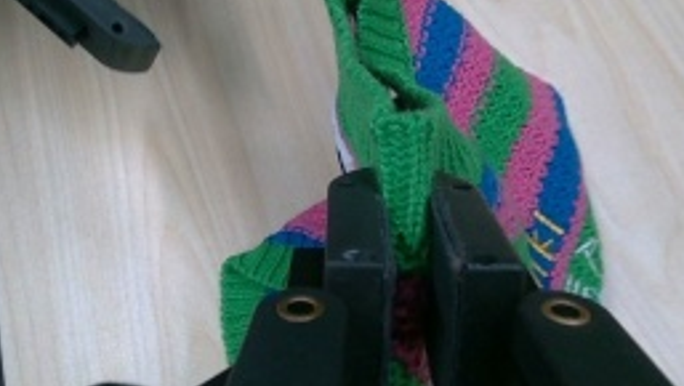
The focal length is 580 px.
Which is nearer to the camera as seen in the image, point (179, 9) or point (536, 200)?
point (536, 200)

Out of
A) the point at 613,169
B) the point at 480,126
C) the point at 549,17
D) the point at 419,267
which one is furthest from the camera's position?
the point at 549,17

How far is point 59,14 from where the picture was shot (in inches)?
6.29

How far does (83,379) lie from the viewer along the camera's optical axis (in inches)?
8.12

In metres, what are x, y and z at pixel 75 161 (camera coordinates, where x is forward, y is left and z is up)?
(0.239, 0.111, 0.013)

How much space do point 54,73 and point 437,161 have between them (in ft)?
0.672

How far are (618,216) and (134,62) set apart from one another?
0.181 m

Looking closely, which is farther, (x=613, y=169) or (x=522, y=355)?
(x=613, y=169)

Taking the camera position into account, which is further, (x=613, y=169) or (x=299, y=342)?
(x=613, y=169)

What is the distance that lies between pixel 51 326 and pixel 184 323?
4.9 centimetres

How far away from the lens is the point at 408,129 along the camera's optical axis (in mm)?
99

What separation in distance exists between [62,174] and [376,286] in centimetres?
20.0

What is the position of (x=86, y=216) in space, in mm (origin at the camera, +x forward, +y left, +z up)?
(230, 102, -9)

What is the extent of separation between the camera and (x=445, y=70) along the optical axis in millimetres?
196

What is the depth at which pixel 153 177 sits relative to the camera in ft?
0.772

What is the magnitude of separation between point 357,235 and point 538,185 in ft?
0.454

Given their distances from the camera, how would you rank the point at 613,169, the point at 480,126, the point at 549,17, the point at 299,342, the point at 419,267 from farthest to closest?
1. the point at 549,17
2. the point at 613,169
3. the point at 480,126
4. the point at 419,267
5. the point at 299,342

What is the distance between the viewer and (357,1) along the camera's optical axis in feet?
0.528

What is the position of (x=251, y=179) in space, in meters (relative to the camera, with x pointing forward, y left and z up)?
(0.234, 0.036, 0.006)

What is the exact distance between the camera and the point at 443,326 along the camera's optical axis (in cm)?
8.3

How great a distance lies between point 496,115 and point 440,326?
13.5 centimetres

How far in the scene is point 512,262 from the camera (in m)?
0.077

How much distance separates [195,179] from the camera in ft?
0.769
